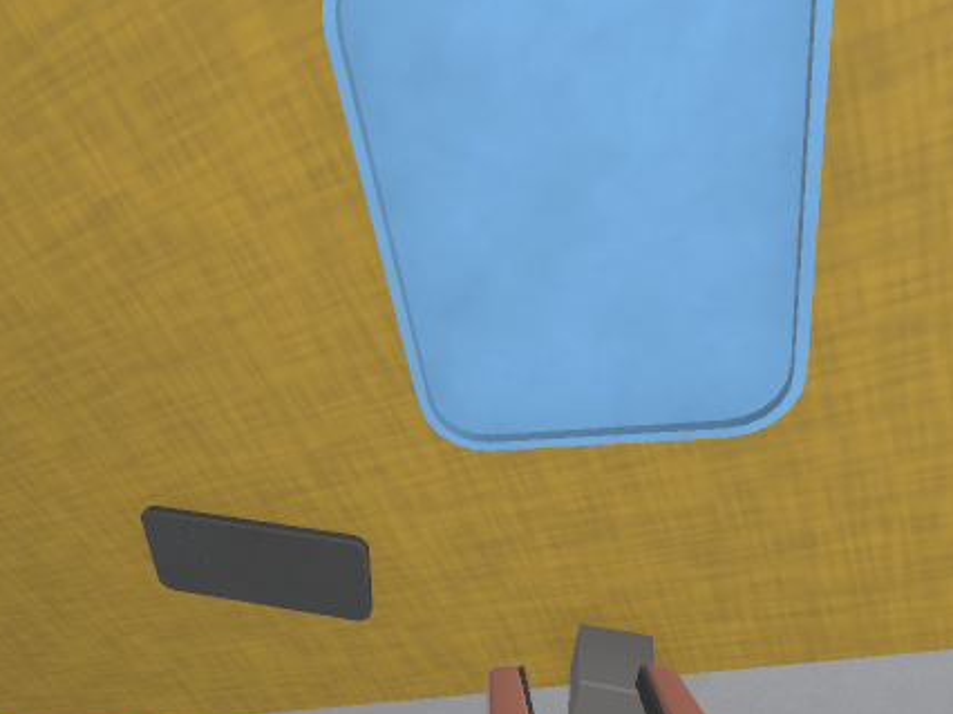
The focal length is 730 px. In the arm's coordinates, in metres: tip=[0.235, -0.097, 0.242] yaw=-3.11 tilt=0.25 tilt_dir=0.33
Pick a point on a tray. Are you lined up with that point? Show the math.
Tray: pixel (591, 202)
Where the gripper would land: (592, 227)
Offset right in the image ≈ -0.002 m
Offset up in the image ≈ 0.011 m
Image right, in the arm's axes = (cos(yaw), sin(yaw)) = (cos(-3.11), sin(-3.11)) = (-1.000, -0.032)
Image up, in the arm's axes = (-sin(yaw), cos(yaw)) = (0.032, -1.000)
Move = offset right × image right + offset up × image up = -0.002 × (-1.000, -0.032) + 0.011 × (0.032, -1.000) = (0.002, -0.011) m
New position = tip + move = (0.235, -0.097) + (0.002, -0.011) = (0.237, -0.108) m
Distance to move = √(0.002² + (-0.011)²) = 0.011 m
Lined up (within 0.02 m)? 0.011 < 0.02, so yes
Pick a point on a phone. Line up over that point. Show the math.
Phone: pixel (260, 562)
Where the gripper would land: (592, 227)
Offset right in the image ≈ -0.172 m
Offset up in the image ≈ -0.246 m
Image right, in the arm's axes = (cos(yaw), sin(yaw)) = (cos(-3.11), sin(-3.11)) = (-1.000, -0.032)
Image up, in the arm's axes = (-sin(yaw), cos(yaw)) = (0.032, -1.000)
Move = offset right × image right + offset up × image up = -0.172 × (-1.000, -0.032) + (-0.246) × (0.032, -1.000) = (0.164, 0.252) m
New position = tip + move = (0.235, -0.097) + (0.164, 0.252) = (0.399, 0.155) m
Distance to move = √(0.164² + 0.252²) = 0.301 m
Lined up before moving (within 0.02 m)? 0.301 ≥ 0.02, so no
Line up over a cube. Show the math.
Cube: pixel (609, 681)
Where the gripper would land: (592, 227)
Offset right in the image ≈ 0.055 m
Offset up in the image ≈ -0.253 m
Image right, in the arm's axes = (cos(yaw), sin(yaw)) = (cos(-3.11), sin(-3.11)) = (-1.000, -0.032)
Image up, in the arm's axes = (-sin(yaw), cos(yaw)) = (0.032, -1.000)
Move = offset right × image right + offset up × image up = 0.055 × (-1.000, -0.032) + (-0.253) × (0.032, -1.000) = (-0.063, 0.251) m
New position = tip + move = (0.235, -0.097) + (-0.063, 0.251) = (0.172, 0.154) m
Distance to move = √((-0.063)² + 0.251²) = 0.259 m
Lined up before moving (within 0.02 m)? 0.259 ≥ 0.02, so no
